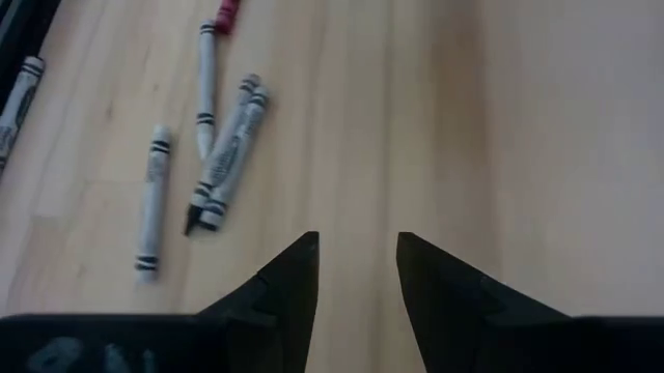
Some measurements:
the point at (x=526, y=94) camera depth - 16.7 cm
the point at (x=334, y=169) depth - 16.6 cm
the point at (x=23, y=230) z distance from camera - 17.5 cm
depth reading for the point at (x=470, y=109) - 16.8 cm
depth of the point at (x=501, y=63) - 17.4 cm
depth of the point at (x=99, y=310) - 15.7 cm
distance from the point at (x=246, y=80) to the point at (x=99, y=310) - 13.5 cm
